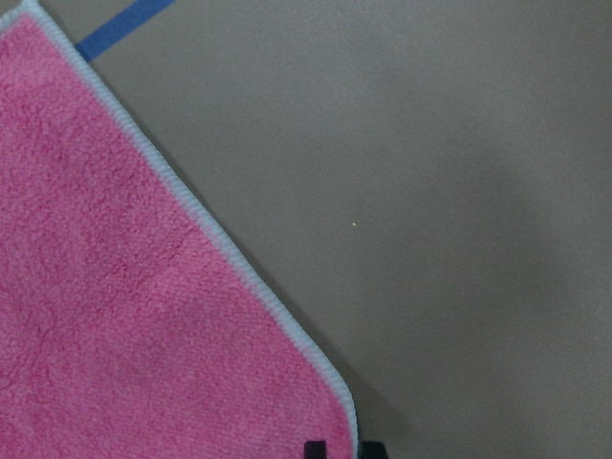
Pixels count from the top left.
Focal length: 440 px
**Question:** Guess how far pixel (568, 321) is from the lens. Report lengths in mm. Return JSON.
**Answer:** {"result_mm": 157}

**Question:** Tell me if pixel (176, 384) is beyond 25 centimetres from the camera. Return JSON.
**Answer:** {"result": false}

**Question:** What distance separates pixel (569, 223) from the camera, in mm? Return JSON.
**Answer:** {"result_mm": 158}

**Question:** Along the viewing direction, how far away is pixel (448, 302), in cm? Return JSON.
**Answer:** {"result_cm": 16}

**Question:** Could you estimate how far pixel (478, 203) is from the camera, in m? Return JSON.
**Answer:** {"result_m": 0.16}

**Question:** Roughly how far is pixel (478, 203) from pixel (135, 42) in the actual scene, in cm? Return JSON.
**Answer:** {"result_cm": 15}

